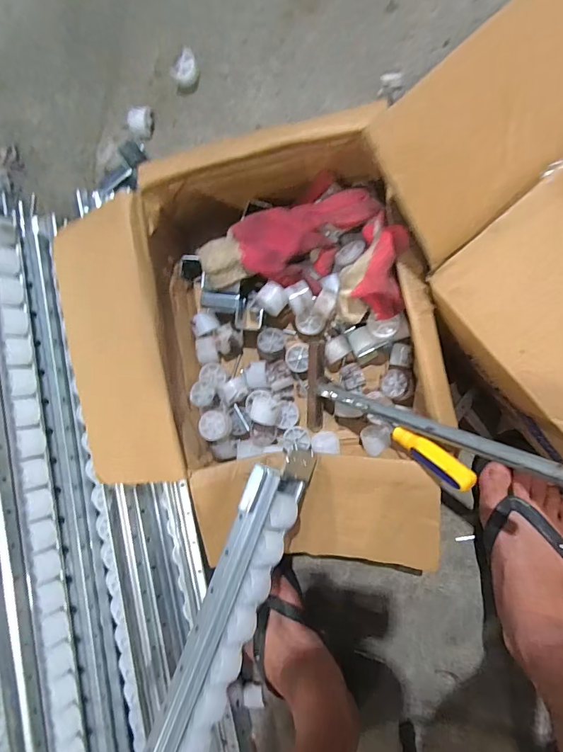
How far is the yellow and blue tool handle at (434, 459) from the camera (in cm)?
38.2
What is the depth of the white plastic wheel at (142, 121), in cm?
56.4
